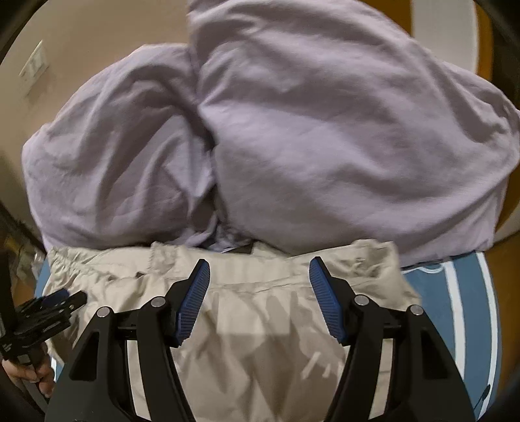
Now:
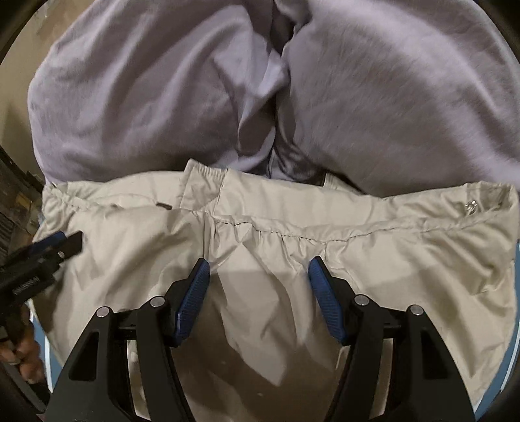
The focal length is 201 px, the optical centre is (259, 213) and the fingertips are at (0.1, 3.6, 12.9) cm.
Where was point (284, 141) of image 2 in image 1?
[222, 221]
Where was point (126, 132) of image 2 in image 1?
[113, 218]
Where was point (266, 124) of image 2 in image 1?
[209, 210]
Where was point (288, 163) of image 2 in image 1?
[229, 235]
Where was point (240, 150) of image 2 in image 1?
[194, 228]
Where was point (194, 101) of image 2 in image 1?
[157, 199]
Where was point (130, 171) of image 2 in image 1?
[117, 245]
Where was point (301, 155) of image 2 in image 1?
[236, 230]
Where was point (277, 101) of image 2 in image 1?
[213, 195]
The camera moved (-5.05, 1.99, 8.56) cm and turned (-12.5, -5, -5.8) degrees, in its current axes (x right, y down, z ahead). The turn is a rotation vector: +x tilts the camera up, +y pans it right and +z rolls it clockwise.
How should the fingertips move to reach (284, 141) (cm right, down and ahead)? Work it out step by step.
Same point in image 1: (222, 221)
Lens distortion: small
Corrected for the turn = (222, 221) rotated by (12.5, 5, 5.8) degrees = (241, 174)
Shift in x = 241 − 284 = -43 px
Pixels from centre = 241 − 259 = -18 px
Depth = (focal length × move right − pixels from centre × move ahead) ÷ shift = (201 × (-5.05) − (-18) × 8.56) ÷ (-43) = (-1015.05 − (-154.08)) ÷ (-43) = -860.97 ÷ (-43) = 20.0 cm
Right of the camera ≈ 2.6 cm
Down from the camera ≈ -7.6 cm
From the fingertips = (right, down, depth) − fingertips = (2.6, -7.6, 20.0) − (0.1, 3.6, 12.9) = (2.5, -11.2, 7.1) cm
Would closing now pinch that exact spot? no
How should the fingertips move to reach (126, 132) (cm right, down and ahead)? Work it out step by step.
Same point in image 1: (113, 218)
Lens distortion: too large to triangulate
Depth by eye ≈ 17.3 cm
Right of the camera ≈ -14.6 cm
Down from the camera ≈ -8.9 cm
From the fingertips = (right, down, depth) − fingertips = (-14.6, -8.9, 17.3) − (0.1, 3.6, 12.9) = (-14.7, -12.5, 4.4) cm
Would closing now pinch that exact spot? no
